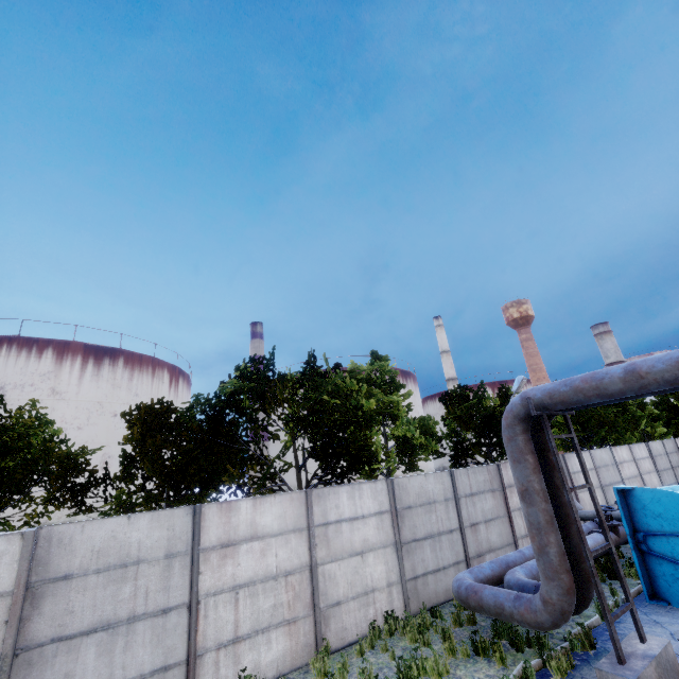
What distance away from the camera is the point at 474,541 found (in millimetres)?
11930

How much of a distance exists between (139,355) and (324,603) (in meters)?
72.4

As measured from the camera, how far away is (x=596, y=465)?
1867cm

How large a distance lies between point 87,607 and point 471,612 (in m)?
9.50

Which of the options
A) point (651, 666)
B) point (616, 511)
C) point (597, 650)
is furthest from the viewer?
point (616, 511)

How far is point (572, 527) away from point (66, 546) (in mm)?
10184

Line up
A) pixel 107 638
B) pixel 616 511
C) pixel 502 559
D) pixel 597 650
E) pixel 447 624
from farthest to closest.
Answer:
pixel 616 511 → pixel 502 559 → pixel 447 624 → pixel 597 650 → pixel 107 638

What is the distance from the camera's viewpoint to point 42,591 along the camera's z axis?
6.14 metres

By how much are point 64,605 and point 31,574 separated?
82cm

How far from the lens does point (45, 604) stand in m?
6.09

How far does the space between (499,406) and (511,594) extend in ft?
54.2

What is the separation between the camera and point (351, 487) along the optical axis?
1019cm

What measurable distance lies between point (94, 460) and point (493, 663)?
6828 cm

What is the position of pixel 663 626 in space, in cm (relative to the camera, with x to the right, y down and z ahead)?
(749, 663, 784)

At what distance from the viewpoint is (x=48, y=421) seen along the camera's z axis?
1357cm

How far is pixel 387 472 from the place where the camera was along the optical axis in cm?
1830

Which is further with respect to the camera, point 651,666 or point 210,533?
point 210,533

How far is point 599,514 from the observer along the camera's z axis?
22.9ft

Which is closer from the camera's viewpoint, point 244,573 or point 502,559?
point 244,573

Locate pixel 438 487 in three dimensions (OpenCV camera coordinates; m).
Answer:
(3.46, 5.16, 11.84)

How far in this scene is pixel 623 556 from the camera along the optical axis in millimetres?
12594

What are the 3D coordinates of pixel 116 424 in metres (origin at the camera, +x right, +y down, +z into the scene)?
(-40.35, 15.43, 61.34)
